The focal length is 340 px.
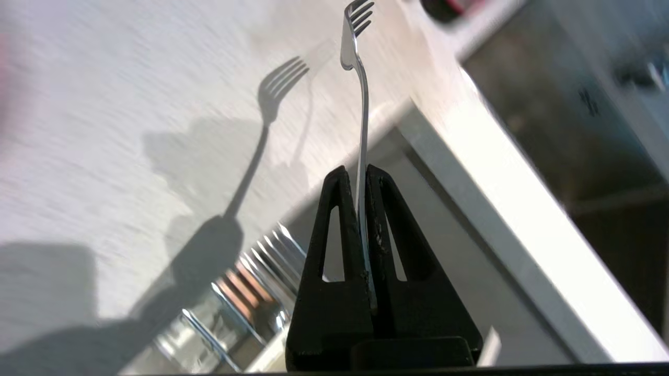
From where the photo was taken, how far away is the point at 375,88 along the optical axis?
0.978 ft

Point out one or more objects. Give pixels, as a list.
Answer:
- pale countertop (130, 130)
- silver fork (365, 104)
